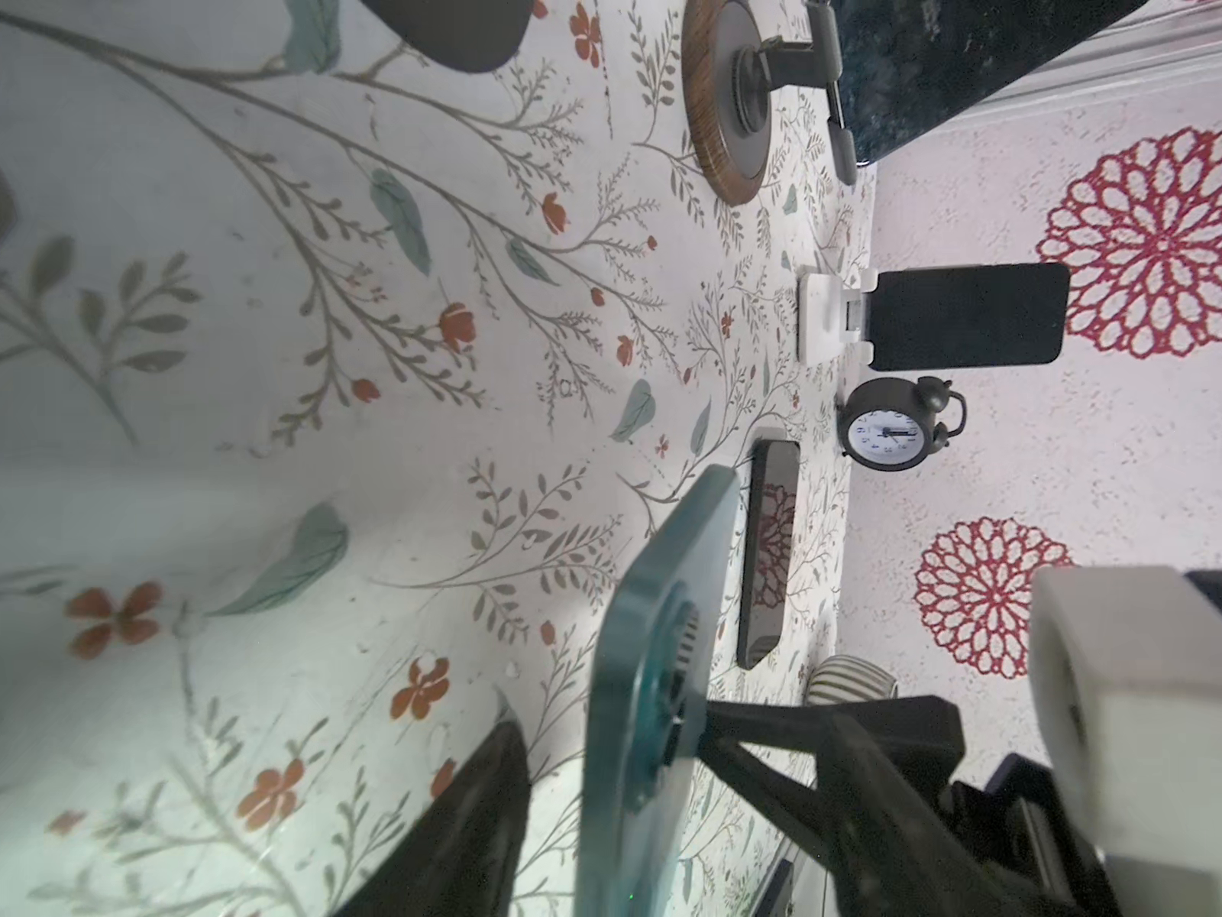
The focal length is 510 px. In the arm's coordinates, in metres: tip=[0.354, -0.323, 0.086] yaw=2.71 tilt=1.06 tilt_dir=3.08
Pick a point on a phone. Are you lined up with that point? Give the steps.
Phone: at (775, 453)
Where the gripper would land if lowered vertically: (400, 635)
Offset right in the picture ≈ 0.255 m
Offset up in the picture ≈ 0.014 m
Picture right, in the arm's axes = (cos(yaw), sin(yaw)) = (cos(2.71), sin(2.71)) = (-0.908, 0.418)
Picture up, in the arm's axes = (-sin(yaw), cos(yaw)) = (-0.418, -0.908)
Move = offset right · picture right + offset up · picture up = 0.255 · (-0.908, 0.418) + 0.014 · (-0.418, -0.908) = (-0.237, 0.094) m
New position = tip + move = (0.354, -0.323) + (-0.237, 0.094) = (0.117, -0.229) m
Distance to move = √((-0.237)² + 0.094²) = 0.255 m
Lined up (within 0.02 m)? 0.255 ≥ 0.02, so no
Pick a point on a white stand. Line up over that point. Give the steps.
White stand: at (831, 307)
Where the gripper would land if lowered vertically: (400, 635)
Offset right in the picture ≈ 0.383 m
Offset up in the picture ≈ 0.116 m
Picture right, in the arm's axes = (cos(yaw), sin(yaw)) = (cos(2.71), sin(2.71)) = (-0.908, 0.418)
Picture up, in the arm's axes = (-sin(yaw), cos(yaw)) = (-0.418, -0.908)
Move = offset right · picture right + offset up · picture up = 0.383 · (-0.908, 0.418) + 0.116 · (-0.418, -0.908) = (-0.396, 0.055) m
New position = tip + move = (0.354, -0.323) + (-0.396, 0.055) = (-0.042, -0.268) m
Distance to move = √((-0.396)² + 0.055²) = 0.400 m
Lined up already (within 0.02 m)? 0.400 ≥ 0.02, so no
